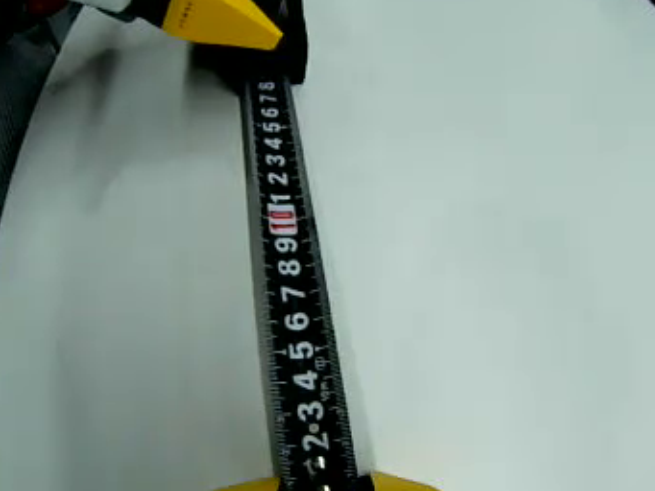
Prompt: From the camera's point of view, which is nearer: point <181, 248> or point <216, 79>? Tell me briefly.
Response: Point <181, 248>, it seems.

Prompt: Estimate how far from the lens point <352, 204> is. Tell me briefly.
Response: 16.7 cm, roughly.

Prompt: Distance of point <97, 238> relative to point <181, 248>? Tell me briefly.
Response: It's about 4.6 cm.

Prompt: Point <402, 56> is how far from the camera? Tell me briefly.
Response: Maybe 20.9 cm.

